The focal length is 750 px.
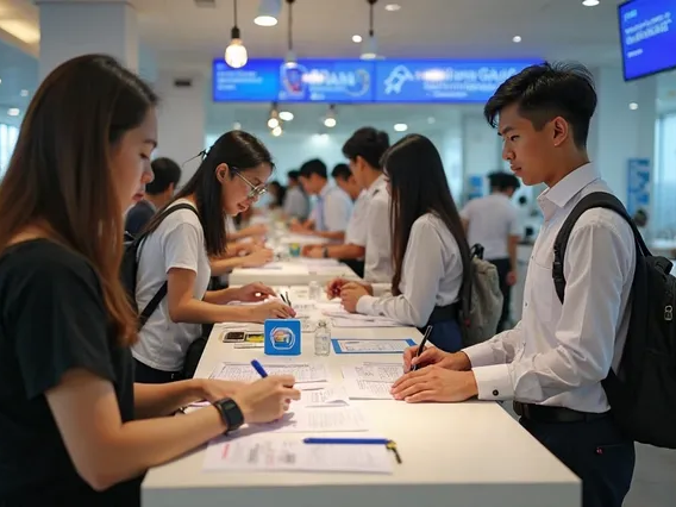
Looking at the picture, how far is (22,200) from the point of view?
1289 mm

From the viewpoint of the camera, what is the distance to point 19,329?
3.89ft

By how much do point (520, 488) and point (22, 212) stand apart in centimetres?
99

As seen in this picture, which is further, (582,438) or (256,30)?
(256,30)

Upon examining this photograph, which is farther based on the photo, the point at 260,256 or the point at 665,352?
the point at 260,256

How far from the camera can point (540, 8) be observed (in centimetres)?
654

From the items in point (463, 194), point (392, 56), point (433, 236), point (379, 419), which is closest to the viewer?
point (379, 419)

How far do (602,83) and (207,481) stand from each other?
888cm

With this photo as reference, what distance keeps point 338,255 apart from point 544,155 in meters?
3.53

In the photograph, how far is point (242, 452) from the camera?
4.63 feet

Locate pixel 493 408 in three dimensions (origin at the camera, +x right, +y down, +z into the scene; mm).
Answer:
(366, 366, 1780)

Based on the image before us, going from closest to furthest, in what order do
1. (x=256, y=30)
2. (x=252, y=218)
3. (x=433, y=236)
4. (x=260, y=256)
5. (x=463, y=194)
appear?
(x=433, y=236) < (x=260, y=256) < (x=256, y=30) < (x=252, y=218) < (x=463, y=194)

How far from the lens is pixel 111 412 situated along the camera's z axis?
4.04 feet

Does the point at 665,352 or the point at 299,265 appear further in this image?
the point at 299,265

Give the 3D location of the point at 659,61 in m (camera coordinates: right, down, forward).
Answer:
(2.05, -1.22, 4.84)

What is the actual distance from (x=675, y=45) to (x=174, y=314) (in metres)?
3.64

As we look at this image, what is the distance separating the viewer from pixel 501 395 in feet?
5.93

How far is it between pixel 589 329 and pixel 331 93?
6.64m

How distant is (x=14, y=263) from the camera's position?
1201 mm

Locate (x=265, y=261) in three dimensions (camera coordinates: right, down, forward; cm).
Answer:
(-46, 5, 477)

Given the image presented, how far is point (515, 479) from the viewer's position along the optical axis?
132cm

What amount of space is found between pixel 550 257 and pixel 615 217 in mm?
200

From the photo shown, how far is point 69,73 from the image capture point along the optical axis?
4.31 feet
